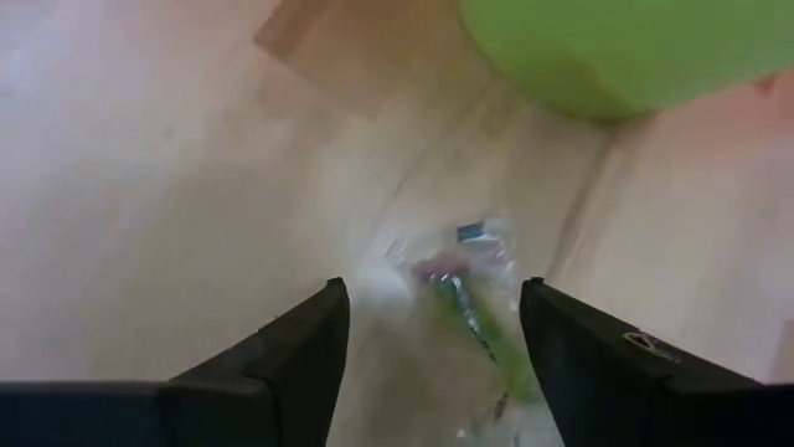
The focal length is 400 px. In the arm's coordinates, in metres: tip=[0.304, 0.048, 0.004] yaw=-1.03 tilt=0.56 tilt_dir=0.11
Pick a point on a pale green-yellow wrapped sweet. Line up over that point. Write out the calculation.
Pale green-yellow wrapped sweet: pixel (465, 292)
Going straight down, the gripper lands at: (422, 296)
Error right in the picture ~ 0.015 m
Error up in the picture ~ 0.002 m
Picture right, in the arm's axes = (cos(yaw), sin(yaw)) = (cos(-1.03), sin(-1.03)) = (0.515, -0.857)
Picture up, in the arm's axes = (-sin(yaw), cos(yaw)) = (0.857, 0.515)
Move = error right * picture right + error up * picture up = 0.015 * (0.515, -0.857) + 0.002 * (0.857, 0.515) = (0.009, -0.012) m
Target = tip + move = (0.304, 0.048) + (0.009, -0.012) = (0.313, 0.036) m
Distance to move = sqrt(0.009**2 + (-0.012)**2) = 0.015 m
Lined up before the move (within 0.02 m)? 0.015 < 0.02, so yes
